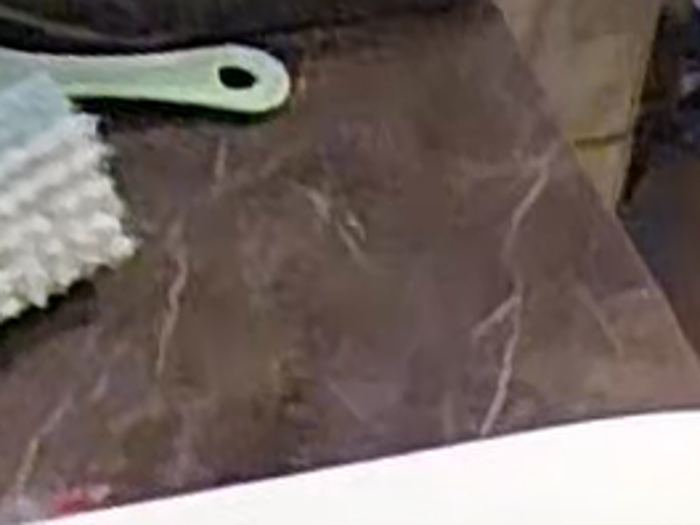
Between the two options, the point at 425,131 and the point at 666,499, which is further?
the point at 425,131

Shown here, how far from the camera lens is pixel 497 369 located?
0.534m

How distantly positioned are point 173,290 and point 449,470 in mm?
182

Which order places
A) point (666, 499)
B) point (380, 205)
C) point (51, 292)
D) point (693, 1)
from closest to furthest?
1. point (666, 499)
2. point (51, 292)
3. point (380, 205)
4. point (693, 1)

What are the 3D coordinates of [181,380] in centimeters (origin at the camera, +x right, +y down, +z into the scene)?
(-4.7, 3.3, 53.4)

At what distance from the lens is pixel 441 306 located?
545mm

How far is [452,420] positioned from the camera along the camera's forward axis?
0.525 m

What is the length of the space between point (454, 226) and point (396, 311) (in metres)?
0.039

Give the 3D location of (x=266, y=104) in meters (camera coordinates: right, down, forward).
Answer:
(-0.027, -0.051, 0.619)

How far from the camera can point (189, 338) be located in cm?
53.7

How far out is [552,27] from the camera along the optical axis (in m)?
0.704

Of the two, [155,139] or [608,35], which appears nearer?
[155,139]

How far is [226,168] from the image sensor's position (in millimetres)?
597

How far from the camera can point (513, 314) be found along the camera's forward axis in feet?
1.786

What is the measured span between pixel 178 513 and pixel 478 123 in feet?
0.847

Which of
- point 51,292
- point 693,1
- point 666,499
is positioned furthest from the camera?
point 693,1

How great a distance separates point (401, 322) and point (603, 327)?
2.31 inches

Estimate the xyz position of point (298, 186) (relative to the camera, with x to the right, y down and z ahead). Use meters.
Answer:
(-0.016, -0.023, 0.585)

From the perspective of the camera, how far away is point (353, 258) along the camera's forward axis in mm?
570

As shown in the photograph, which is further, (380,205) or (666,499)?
(380,205)

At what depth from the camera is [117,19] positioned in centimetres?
61.9

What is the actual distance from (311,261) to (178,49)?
0.315 feet

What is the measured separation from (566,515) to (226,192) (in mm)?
229
